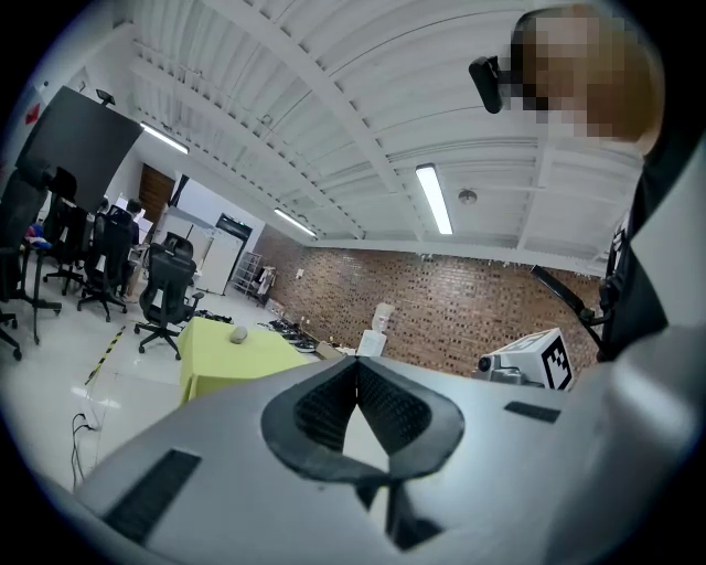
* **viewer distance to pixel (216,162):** 2.479 metres
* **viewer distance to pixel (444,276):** 2.566 metres
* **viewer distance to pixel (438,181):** 1.367 metres
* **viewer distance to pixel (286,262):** 5.789 metres
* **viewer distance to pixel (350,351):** 2.822 metres
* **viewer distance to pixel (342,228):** 4.310 metres
